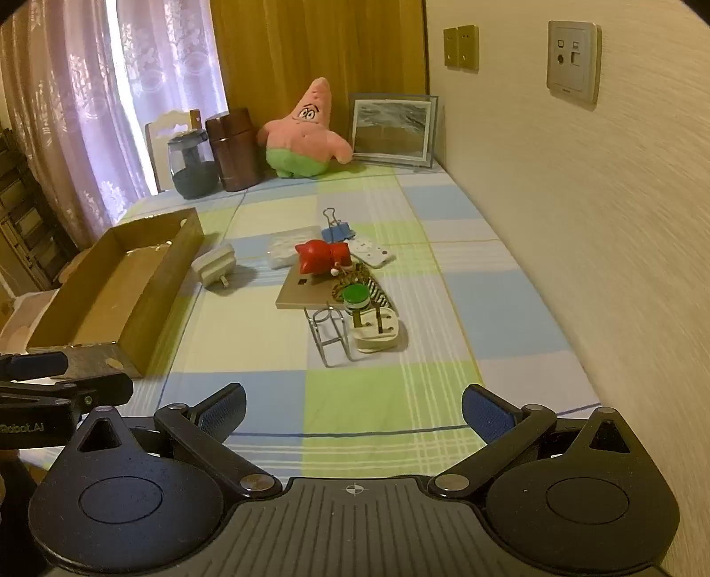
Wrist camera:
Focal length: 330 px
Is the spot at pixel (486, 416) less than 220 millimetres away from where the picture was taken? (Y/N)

Y

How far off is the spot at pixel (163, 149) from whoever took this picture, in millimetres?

1267 millimetres.

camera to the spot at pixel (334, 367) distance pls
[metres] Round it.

0.33 metres or so.

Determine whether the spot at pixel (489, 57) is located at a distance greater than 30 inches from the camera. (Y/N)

N

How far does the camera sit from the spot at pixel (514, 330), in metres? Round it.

About 0.34 metres.

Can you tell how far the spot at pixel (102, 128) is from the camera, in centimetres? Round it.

The depth is 125 centimetres.

